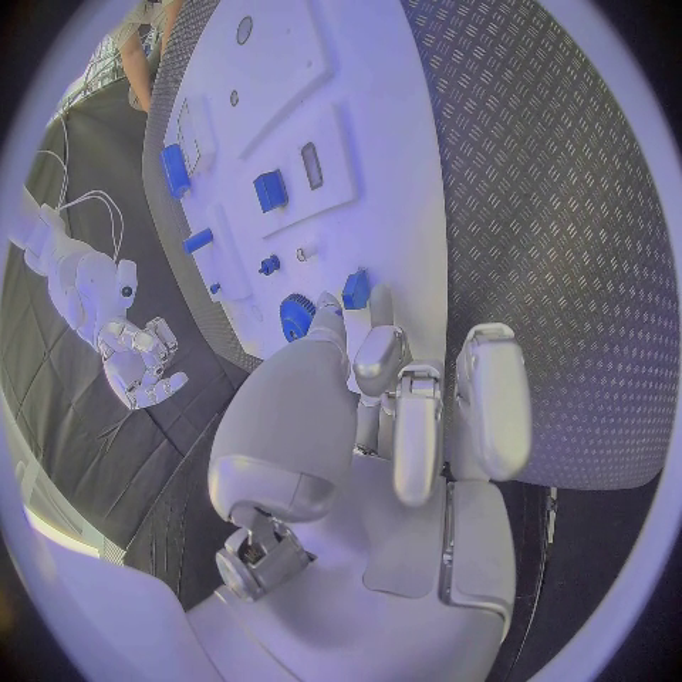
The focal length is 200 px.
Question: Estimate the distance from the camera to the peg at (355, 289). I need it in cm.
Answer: 12.9

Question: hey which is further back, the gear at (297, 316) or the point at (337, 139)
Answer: gear at (297, 316)

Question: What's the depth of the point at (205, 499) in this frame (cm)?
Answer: 63.2

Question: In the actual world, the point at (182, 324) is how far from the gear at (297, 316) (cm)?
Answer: 107.4

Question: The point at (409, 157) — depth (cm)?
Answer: 8.3

